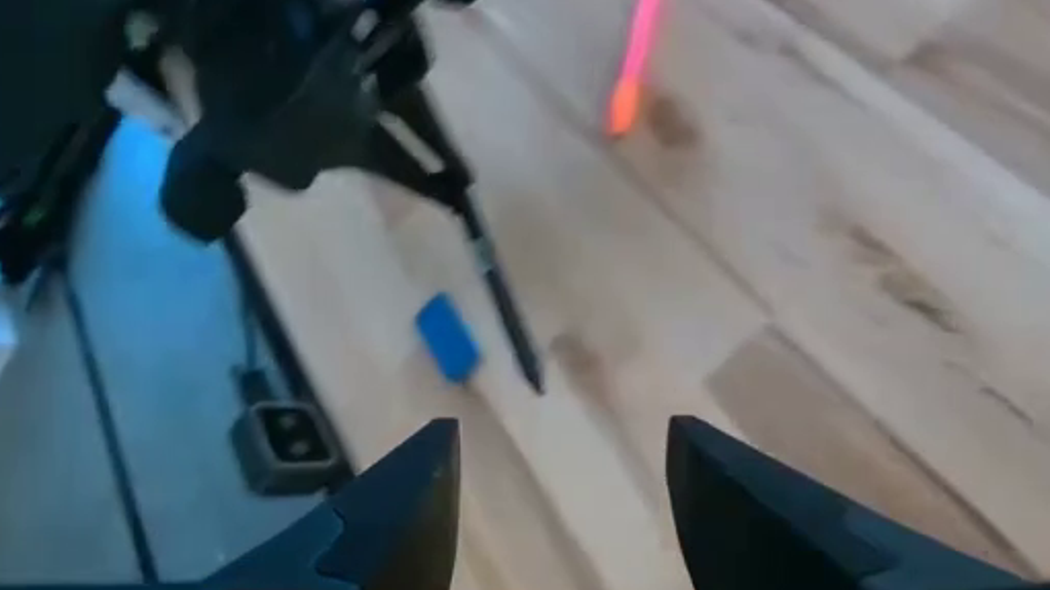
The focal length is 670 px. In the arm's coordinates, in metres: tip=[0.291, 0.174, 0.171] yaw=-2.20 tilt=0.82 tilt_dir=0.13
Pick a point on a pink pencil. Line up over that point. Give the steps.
Pink pencil: pixel (625, 101)
Spot straight below the gripper: (817, 456)
Offset right in the picture ≈ -0.070 m
Offset up in the picture ≈ 0.166 m
Picture right, in the arm's axes = (cos(yaw), sin(yaw)) = (cos(-2.20), sin(-2.20)) = (-0.589, -0.808)
Picture up, in the arm's axes = (-sin(yaw), cos(yaw)) = (0.808, -0.589)
Move = offset right × picture right + offset up × picture up = -0.070 × (-0.589, -0.808) + 0.166 × (0.808, -0.589) = (0.175, -0.041) m
Target = tip + move = (0.291, 0.174) + (0.175, -0.041) = (0.466, 0.133) m
Length of the move = √(0.175² + (-0.041)²) = 0.180 m
Lined up already (within 0.02 m)? 0.180 ≥ 0.02, so no
